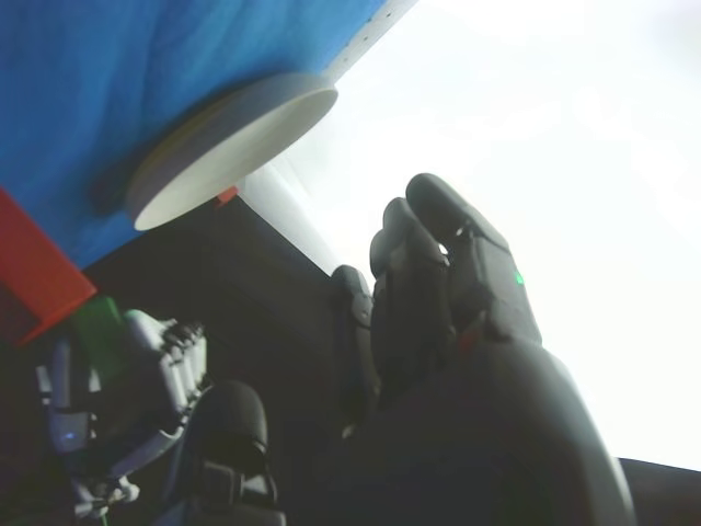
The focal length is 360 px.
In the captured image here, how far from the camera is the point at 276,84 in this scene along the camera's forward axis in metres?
0.220

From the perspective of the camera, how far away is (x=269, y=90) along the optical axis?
217mm
